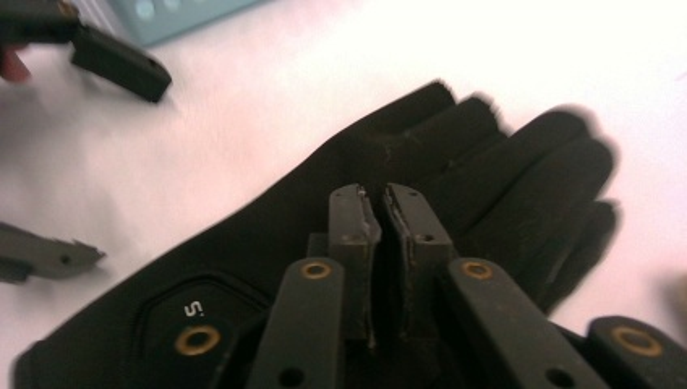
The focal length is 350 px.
> What distance is pixel (263, 117) from the camera at?
Options: 0.179 m | 0.418 m | 0.117 m | 0.274 m
0.179 m
> What distance is the black glove at (287, 221) from the camera at?
Options: 0.226 m | 0.080 m | 0.135 m | 0.048 m
0.135 m
> What distance is pixel (133, 17) from the camera at?
Options: 0.189 m | 0.128 m
0.189 m
> What distance is pixel (268, 263) from the camera at?
Options: 0.557 m | 0.261 m | 0.122 m | 1.187 m
0.122 m
